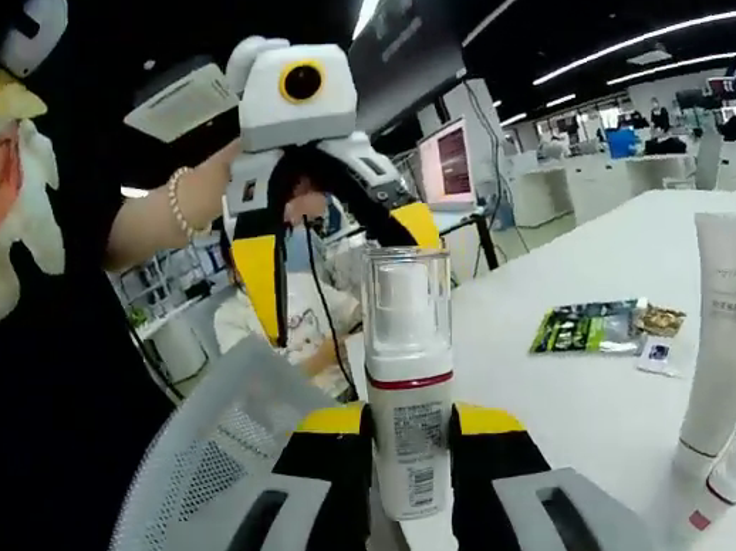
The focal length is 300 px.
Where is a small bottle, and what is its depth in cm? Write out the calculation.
Pixel: (405, 279)
Edge pixels: (368, 384), (451, 382)
Apparent size = sqrt((451 - 368)**2 + (384 - 382)**2) = 83 px
True size ~ 2.7 cm
Distance from the camera = focal length * true size / apparent size = 300 * 2.7 / 83 = 9.8 cm
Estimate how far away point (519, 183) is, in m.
3.50
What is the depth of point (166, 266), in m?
4.00
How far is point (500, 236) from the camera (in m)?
3.87
